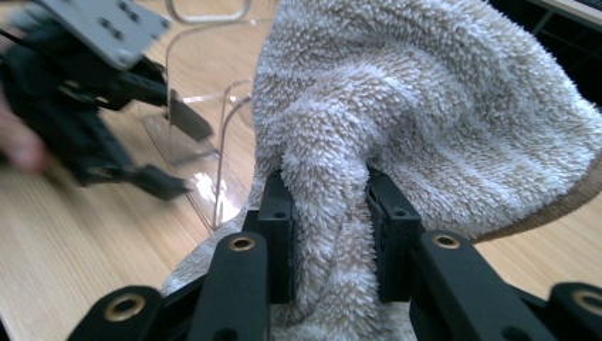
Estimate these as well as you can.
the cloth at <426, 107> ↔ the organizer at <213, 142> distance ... 0.26 meters
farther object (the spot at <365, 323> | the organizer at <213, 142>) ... The organizer at <213, 142>
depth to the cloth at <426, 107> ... 0.09 meters
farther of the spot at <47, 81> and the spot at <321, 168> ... The spot at <47, 81>
